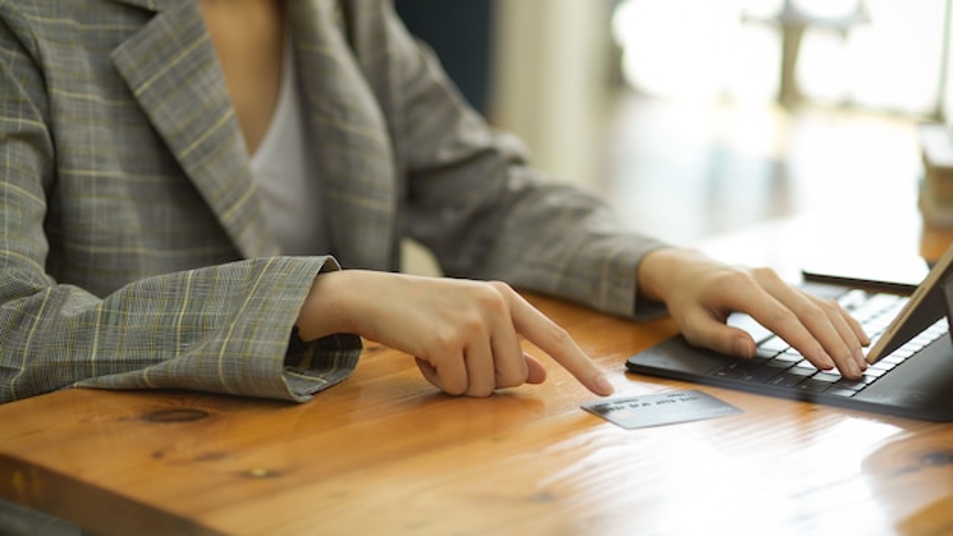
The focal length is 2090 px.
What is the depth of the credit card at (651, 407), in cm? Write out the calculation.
Opposite edges: (581, 406), (740, 411)
Real size ≈ 9.7 cm
Apparent size = sqrt((740 - 581)^2 + (411 - 406)^2) = 159 px
Depth = focal length * real size / apparent size = 2090 * 9.7 / 159 = 127.5 cm
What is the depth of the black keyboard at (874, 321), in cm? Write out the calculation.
Opposite edges: (728, 316), (942, 342)
Real size ≈ 13.9 cm
Apparent size = sqrt((942 - 728)^2 + (342 - 316)^2) = 216 px
Depth = focal length * real size / apparent size = 2090 * 13.9 / 216 = 134.5 cm
